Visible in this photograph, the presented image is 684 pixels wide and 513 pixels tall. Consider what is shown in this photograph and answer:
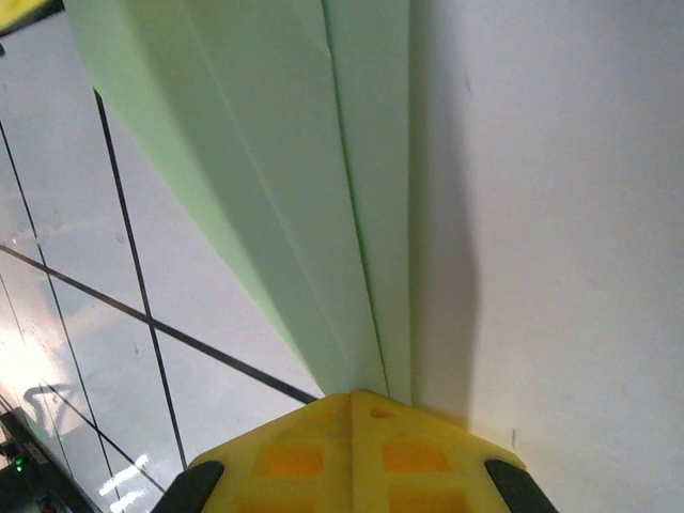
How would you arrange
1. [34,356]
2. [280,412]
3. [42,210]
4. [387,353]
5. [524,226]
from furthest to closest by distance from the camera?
[34,356] > [42,210] > [280,412] > [387,353] > [524,226]

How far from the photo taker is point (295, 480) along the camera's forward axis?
0.196ft

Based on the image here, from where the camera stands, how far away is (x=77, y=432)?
279 mm

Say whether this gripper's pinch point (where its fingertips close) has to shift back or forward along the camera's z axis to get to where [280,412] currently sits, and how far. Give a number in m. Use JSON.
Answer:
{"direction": "forward", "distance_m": 0.022}

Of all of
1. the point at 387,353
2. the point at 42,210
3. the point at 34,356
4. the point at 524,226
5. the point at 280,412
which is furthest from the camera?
the point at 34,356

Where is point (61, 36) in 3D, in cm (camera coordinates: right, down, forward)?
(-8.4, -6.8, 12.6)

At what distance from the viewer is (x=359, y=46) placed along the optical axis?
2.64 inches

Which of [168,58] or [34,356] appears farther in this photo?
[34,356]

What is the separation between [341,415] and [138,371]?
0.127 metres

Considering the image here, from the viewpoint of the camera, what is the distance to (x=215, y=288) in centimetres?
11.6

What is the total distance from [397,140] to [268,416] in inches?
3.44

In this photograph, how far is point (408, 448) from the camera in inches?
2.74

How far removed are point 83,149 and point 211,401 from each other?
0.094m

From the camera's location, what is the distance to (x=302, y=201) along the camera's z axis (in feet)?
0.281

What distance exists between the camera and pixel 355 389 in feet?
0.302

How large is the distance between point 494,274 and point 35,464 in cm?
47.2

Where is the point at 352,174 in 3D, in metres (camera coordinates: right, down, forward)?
(0.002, -0.016, 0.076)

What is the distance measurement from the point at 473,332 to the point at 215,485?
4.6 centimetres

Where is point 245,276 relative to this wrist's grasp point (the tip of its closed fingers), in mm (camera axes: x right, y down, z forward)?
(-26, -31, 13)

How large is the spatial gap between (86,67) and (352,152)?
9.6 cm

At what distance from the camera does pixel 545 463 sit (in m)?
0.069

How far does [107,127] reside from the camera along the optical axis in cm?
12.6

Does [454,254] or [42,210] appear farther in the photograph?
[42,210]

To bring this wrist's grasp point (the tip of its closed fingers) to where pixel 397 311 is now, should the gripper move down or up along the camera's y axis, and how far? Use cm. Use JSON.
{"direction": "up", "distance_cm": 2.5}

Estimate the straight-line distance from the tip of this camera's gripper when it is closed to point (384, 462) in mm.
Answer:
29

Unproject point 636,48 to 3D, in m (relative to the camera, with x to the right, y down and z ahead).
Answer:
(0.033, -0.024, 0.046)

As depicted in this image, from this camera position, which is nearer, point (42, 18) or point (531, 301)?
point (531, 301)
